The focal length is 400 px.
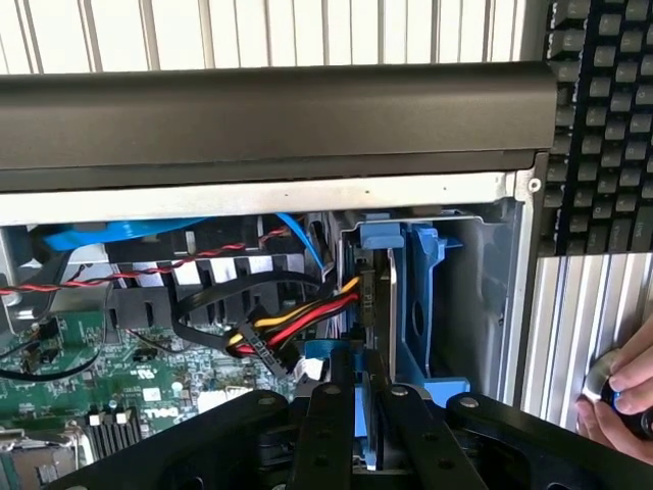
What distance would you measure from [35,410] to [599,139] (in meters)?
0.484

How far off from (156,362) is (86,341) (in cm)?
5.6

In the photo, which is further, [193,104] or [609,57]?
[609,57]

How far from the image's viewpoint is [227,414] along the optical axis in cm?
9.5

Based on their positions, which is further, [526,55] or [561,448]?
[526,55]

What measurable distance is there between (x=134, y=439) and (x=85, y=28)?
0.319m

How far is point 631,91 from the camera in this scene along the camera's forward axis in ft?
0.919

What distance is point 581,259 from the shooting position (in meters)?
0.349

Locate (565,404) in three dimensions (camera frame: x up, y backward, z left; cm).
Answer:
(-15.3, -39.1, -23.6)

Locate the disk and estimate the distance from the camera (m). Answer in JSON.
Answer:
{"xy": [382, 305], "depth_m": 0.174}

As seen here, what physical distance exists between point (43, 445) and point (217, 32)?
0.356 meters

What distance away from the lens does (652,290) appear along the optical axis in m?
0.363

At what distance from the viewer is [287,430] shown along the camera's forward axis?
9.7 cm

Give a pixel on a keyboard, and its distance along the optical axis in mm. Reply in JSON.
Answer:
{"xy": [603, 123], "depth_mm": 280}

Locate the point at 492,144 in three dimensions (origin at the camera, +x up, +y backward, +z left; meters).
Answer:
(0.037, -0.140, -0.058)

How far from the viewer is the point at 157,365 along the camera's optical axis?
1.059 feet

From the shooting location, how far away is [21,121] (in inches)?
5.03

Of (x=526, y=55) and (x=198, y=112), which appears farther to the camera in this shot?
(x=526, y=55)

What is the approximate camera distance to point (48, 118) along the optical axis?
12.8 centimetres
